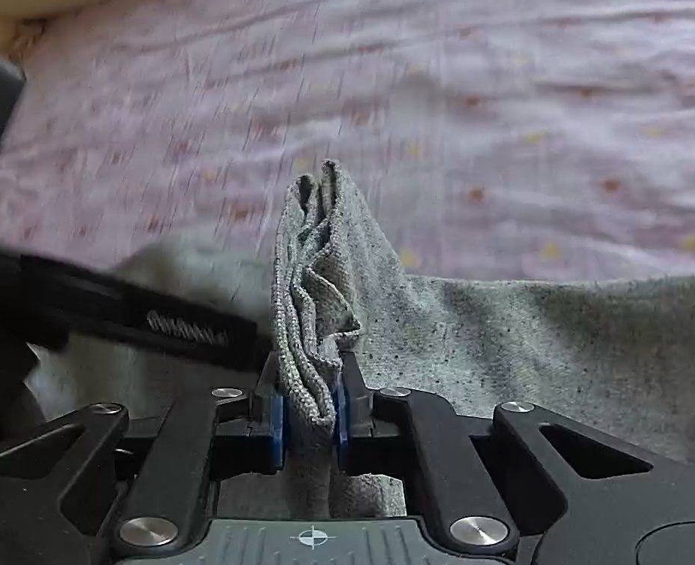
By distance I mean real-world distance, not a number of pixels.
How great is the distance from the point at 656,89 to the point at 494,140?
0.13 m

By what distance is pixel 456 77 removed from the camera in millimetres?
398

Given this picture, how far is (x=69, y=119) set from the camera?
0.58 m

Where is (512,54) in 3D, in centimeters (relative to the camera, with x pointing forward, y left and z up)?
(39.4, -13.0, 17.3)

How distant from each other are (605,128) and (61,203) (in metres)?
0.47

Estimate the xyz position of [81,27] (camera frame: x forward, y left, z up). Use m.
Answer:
(0.790, 0.443, 0.423)

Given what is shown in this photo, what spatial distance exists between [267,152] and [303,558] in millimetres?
394

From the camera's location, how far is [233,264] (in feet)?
1.10

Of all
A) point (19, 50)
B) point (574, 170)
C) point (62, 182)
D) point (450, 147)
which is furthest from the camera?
point (19, 50)

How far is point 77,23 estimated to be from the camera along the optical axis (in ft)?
2.65

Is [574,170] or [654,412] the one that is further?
[574,170]

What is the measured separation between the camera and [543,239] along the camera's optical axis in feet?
0.99

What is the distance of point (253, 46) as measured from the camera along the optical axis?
52.6 centimetres

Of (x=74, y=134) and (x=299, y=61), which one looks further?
(x=74, y=134)

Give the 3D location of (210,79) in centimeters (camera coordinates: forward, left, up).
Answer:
(51.9, 13.5, 20.1)

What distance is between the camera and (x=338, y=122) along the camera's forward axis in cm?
41.5

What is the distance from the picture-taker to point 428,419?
90 mm

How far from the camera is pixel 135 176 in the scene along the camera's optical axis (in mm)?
467

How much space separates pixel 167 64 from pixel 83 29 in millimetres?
350

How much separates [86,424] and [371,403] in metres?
0.05

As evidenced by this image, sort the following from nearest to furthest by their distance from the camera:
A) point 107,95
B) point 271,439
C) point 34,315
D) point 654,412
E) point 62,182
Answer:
point 271,439 → point 34,315 → point 654,412 → point 62,182 → point 107,95

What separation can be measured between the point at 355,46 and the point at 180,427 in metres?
0.45

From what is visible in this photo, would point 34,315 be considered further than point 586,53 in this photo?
No
